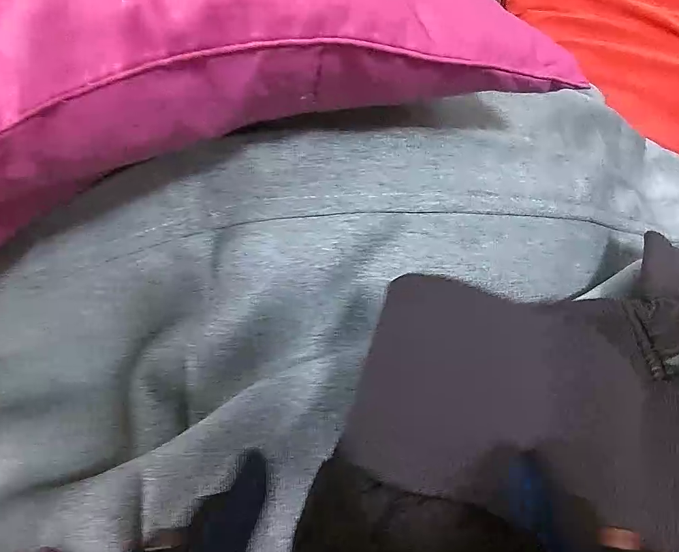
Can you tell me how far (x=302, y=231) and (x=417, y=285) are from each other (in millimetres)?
56

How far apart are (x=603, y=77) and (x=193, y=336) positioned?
0.47m

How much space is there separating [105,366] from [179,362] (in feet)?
0.14

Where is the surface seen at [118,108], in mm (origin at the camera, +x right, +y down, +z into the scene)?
(-64, -50, 102)

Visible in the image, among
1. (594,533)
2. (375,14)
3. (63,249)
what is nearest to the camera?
(594,533)

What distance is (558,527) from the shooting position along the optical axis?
0.209ft

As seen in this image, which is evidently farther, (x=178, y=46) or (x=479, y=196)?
(x=479, y=196)

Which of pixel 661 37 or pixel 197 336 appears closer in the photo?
pixel 197 336

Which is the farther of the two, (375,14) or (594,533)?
(375,14)

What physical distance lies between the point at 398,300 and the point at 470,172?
0.08 meters

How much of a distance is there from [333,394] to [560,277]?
0.13 metres

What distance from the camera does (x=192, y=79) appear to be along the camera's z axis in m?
0.11

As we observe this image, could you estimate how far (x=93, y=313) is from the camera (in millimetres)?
174

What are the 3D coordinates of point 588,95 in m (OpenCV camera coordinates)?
(0.185, -0.148, 0.260)

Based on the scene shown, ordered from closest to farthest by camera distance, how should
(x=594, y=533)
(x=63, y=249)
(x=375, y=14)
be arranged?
(x=594, y=533)
(x=375, y=14)
(x=63, y=249)

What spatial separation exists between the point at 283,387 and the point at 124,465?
0.08 meters

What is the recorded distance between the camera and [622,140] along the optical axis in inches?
9.97

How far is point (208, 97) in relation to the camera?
11.7cm

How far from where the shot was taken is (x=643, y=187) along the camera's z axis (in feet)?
0.83

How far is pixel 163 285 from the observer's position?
0.18 meters

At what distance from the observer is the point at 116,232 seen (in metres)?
0.17

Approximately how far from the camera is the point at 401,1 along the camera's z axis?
4.74 inches

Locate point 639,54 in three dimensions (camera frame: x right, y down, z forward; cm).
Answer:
(33.3, -28.1, 34.3)
